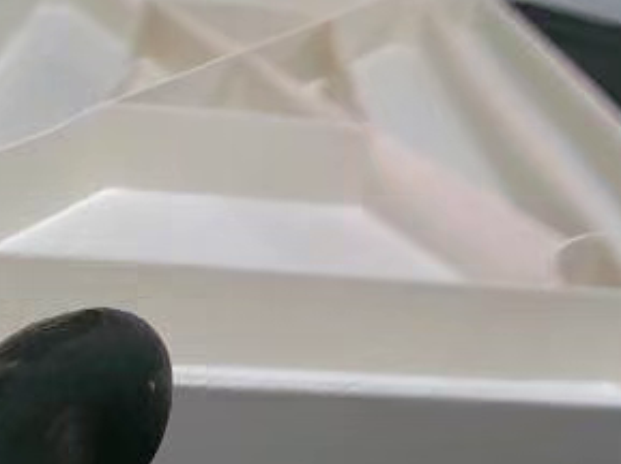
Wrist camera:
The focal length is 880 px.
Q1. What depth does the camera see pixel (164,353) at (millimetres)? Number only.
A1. 102

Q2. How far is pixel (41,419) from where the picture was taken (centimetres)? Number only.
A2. 7.2

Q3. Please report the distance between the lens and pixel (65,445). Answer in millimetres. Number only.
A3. 74

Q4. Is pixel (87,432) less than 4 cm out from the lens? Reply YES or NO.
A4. NO

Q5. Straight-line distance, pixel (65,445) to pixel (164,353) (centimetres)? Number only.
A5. 2.9

